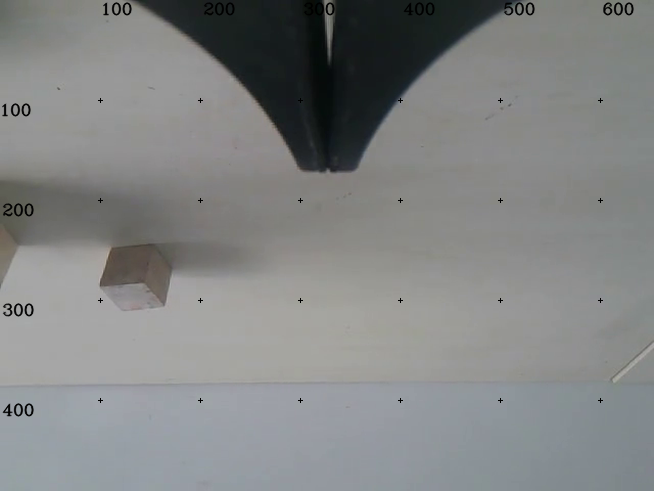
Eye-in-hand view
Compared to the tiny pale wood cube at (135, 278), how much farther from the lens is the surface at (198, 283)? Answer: 6.9 cm farther.
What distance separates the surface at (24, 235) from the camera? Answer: Approximately 41.8 cm.
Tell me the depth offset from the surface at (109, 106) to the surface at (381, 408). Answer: 33.0 cm, approximately.
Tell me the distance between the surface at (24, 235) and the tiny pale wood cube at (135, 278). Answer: It's about 10.1 cm.
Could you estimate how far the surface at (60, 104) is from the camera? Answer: Estimated at 31.6 cm.
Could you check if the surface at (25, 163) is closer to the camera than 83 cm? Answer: yes
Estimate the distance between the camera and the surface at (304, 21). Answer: 6.4 cm or so.
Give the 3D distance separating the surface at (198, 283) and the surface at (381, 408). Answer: Straight line: 30.5 cm.
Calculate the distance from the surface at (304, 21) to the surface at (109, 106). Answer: Around 29.5 cm, point to point.
